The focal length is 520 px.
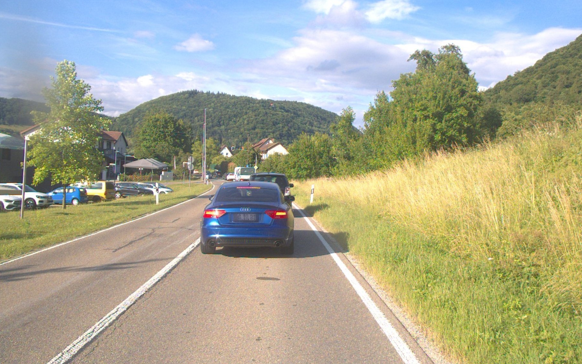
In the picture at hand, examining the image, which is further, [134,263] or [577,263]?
[134,263]

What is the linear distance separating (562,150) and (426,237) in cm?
577

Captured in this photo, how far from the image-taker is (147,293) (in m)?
6.66

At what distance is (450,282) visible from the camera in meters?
6.32

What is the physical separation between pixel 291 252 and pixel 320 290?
2.94 m

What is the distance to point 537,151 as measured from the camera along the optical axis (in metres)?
13.9

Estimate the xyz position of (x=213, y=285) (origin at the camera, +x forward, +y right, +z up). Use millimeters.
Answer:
(7334, -1096, -1381)

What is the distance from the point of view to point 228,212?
30.5ft

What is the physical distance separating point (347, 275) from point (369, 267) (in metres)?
0.72

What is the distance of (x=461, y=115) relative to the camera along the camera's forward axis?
37.1m

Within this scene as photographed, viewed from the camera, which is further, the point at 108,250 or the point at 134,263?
the point at 108,250

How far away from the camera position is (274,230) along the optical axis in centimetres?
927

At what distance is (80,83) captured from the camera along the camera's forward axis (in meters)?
29.2

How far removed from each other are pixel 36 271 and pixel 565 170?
10.8m

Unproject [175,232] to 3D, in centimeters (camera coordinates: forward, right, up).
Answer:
(1382, -306, -127)

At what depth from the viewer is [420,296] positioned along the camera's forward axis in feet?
20.6

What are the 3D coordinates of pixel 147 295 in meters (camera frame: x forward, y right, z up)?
(6.63, -1.82, -1.37)

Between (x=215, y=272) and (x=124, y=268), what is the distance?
1538 millimetres

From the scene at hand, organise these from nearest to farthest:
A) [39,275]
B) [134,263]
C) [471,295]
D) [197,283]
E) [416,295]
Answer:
[471,295] < [416,295] < [197,283] < [39,275] < [134,263]

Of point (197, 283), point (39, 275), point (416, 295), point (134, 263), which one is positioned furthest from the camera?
point (134, 263)

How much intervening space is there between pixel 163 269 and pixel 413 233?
6047 millimetres

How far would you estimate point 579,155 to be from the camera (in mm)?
12105
